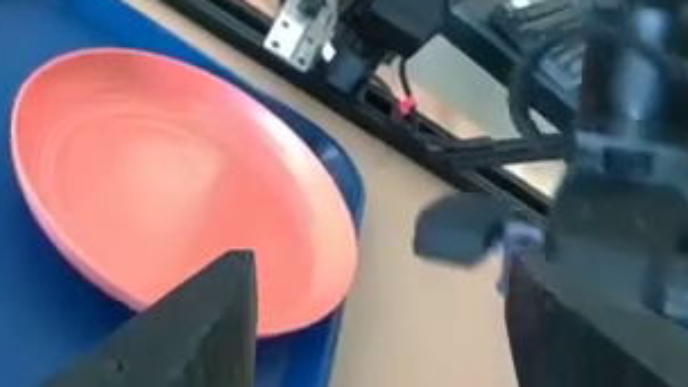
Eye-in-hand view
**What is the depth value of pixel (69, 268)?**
around 46.1 centimetres

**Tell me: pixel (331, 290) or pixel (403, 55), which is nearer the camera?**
pixel (331, 290)

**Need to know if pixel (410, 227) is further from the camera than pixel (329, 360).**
yes

